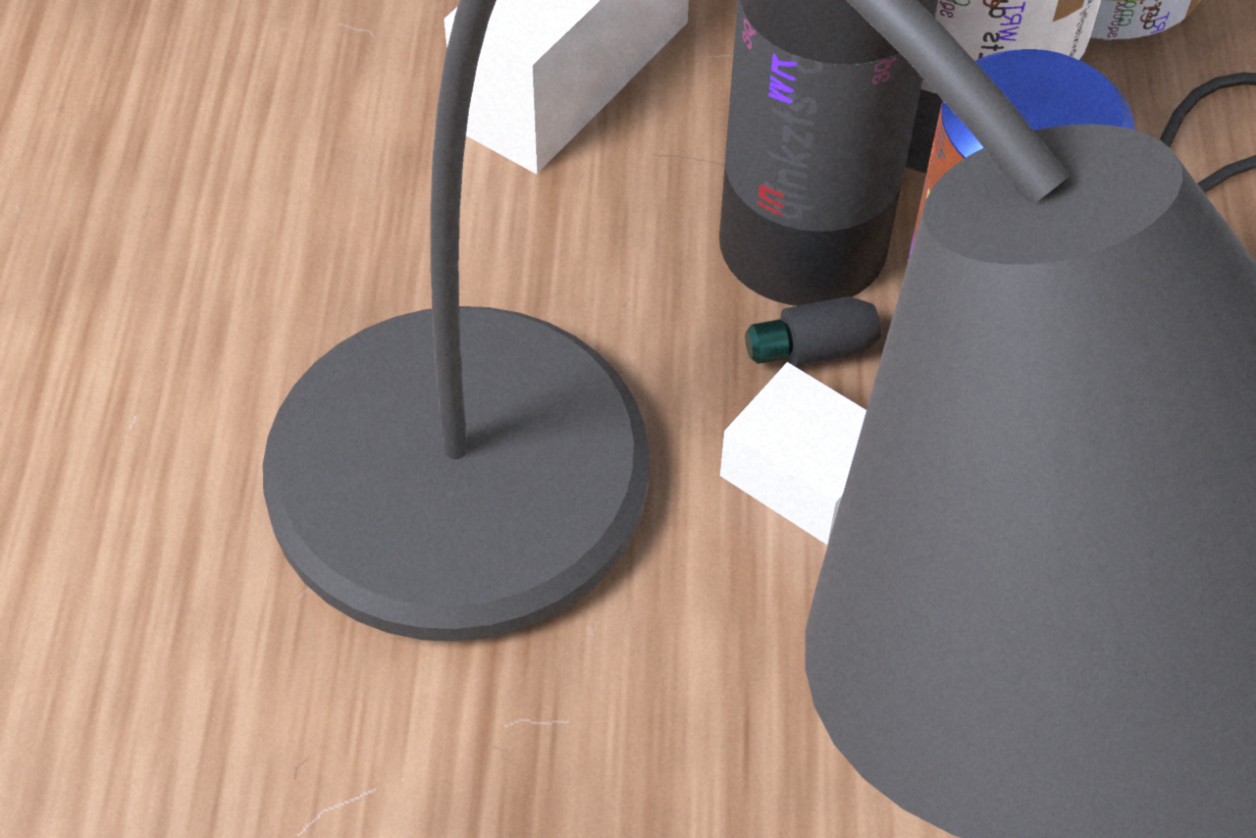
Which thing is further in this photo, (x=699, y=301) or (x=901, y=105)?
(x=699, y=301)

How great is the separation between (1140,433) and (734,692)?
11.32 inches

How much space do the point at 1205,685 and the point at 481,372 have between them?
1.123 ft

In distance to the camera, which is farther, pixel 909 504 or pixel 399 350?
pixel 399 350

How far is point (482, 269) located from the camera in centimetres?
64.0

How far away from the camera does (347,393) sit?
0.587 m

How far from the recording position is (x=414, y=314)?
1.988ft

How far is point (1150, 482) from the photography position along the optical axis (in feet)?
0.911

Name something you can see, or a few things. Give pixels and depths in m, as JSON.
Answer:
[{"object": "plug", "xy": [815, 333], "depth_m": 0.603}]

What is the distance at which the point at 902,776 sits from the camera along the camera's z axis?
31.3 cm

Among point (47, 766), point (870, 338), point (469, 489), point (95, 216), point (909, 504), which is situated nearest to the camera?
point (909, 504)

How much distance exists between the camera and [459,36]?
40.2 centimetres

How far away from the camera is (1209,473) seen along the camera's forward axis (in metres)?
0.278

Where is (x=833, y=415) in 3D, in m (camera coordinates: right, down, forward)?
(0.065, -0.001, 0.575)

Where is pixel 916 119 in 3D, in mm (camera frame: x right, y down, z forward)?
(102, -106, 649)

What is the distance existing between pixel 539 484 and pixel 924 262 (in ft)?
0.959

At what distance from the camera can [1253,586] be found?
28.2 cm

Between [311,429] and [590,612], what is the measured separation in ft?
0.348
